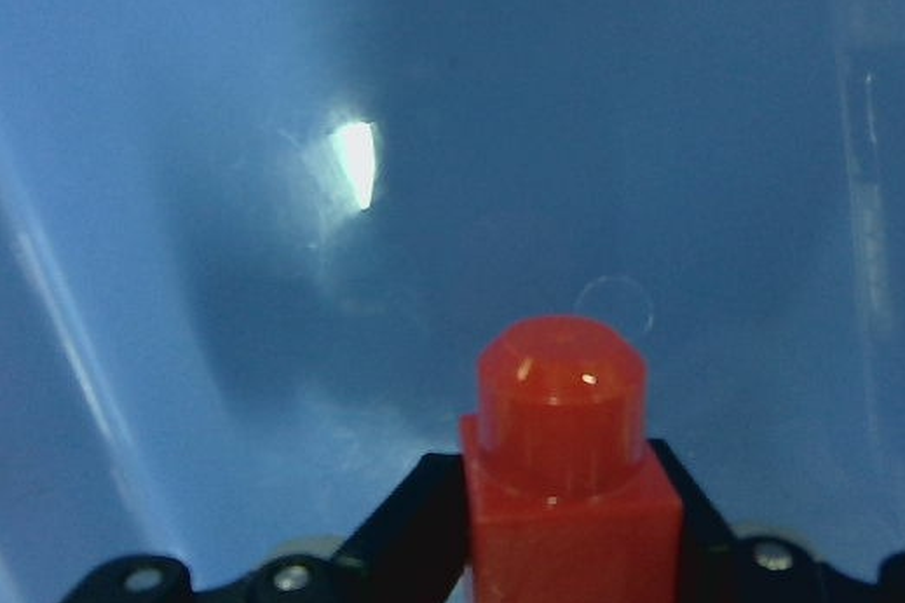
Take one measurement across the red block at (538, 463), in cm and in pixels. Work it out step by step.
True span ≈ 2.9 cm
Edges: (466, 463), (660, 463)
Span in the image = 660 − 466 = 194 px
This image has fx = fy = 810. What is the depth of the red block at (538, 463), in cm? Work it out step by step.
Distance = focal length × true span / span in the image = 810 × 2.9 / 194 = 12.1 cm
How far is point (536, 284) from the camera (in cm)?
16.3
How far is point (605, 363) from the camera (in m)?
0.118
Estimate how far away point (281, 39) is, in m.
0.153
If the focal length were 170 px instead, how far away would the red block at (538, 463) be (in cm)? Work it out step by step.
Distance = focal length × true span / span in the image = 170 × 2.9 / 194 = 2.5 cm
